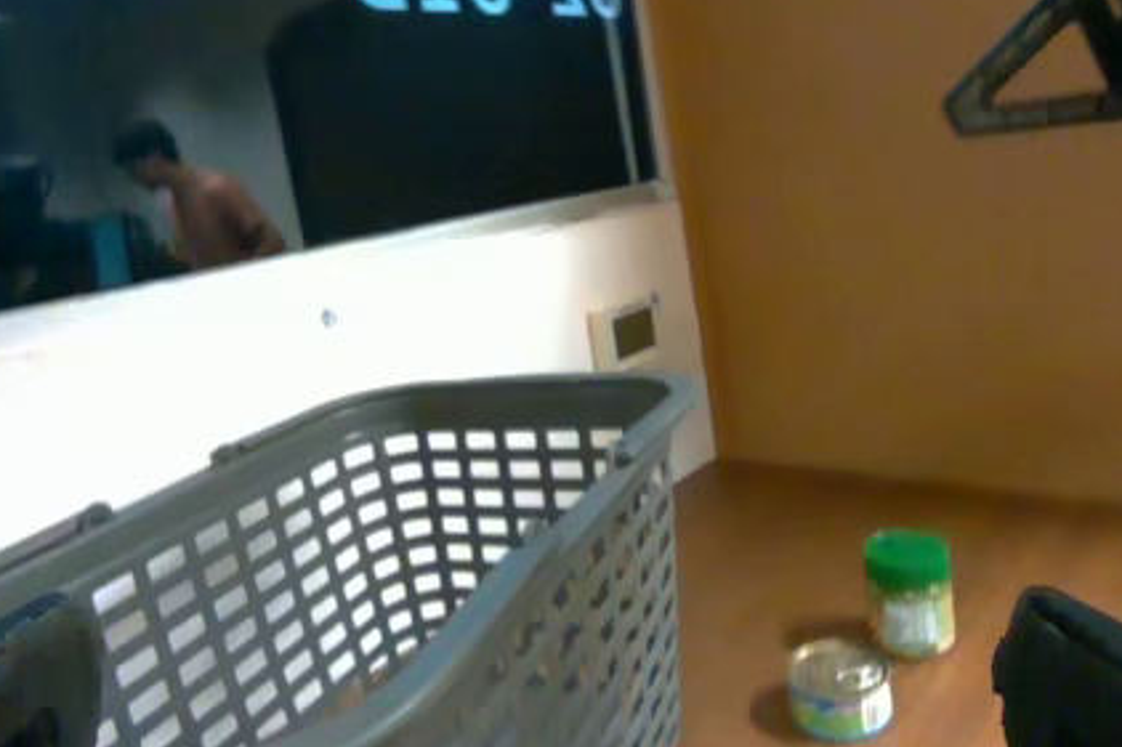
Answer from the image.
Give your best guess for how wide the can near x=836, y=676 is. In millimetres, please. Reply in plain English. To grasp the can near x=836, y=676, the gripper must open about 70 mm.
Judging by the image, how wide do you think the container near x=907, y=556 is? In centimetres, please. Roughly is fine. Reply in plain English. To grasp the container near x=907, y=556, the gripper must open about 6 cm.
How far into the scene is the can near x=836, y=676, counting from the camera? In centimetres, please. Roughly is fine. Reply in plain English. Seen from the camera, the can near x=836, y=676 lies at a depth of 64 cm.
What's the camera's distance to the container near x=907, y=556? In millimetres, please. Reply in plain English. The range from the camera to the container near x=907, y=556 is 695 mm.
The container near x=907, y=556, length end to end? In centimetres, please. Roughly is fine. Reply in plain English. Along its longest axis, the container near x=907, y=556 measures 10 cm.
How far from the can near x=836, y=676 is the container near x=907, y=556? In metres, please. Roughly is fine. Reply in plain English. Going straight from the container near x=907, y=556 to the can near x=836, y=676 covers 0.12 m.
